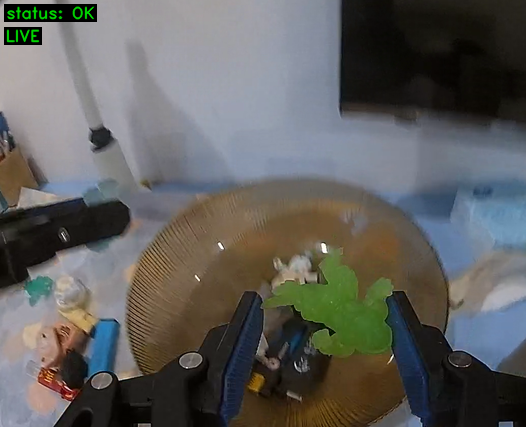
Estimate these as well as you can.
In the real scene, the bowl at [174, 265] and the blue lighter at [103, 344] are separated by 12.2 cm, point to point.
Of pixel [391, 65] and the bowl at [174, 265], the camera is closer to pixel [391, 65].
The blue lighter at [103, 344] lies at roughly 28.3 cm from the camera.
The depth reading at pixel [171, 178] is 51.3 cm.
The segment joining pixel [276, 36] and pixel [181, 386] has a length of 36.5 cm.
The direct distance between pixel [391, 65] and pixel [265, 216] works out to 20.0 cm.
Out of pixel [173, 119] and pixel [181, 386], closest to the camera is pixel [181, 386].
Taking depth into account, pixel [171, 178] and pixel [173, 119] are 11.0 cm apart.
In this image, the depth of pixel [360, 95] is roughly 25.5 cm.
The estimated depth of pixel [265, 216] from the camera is 34.0 cm.
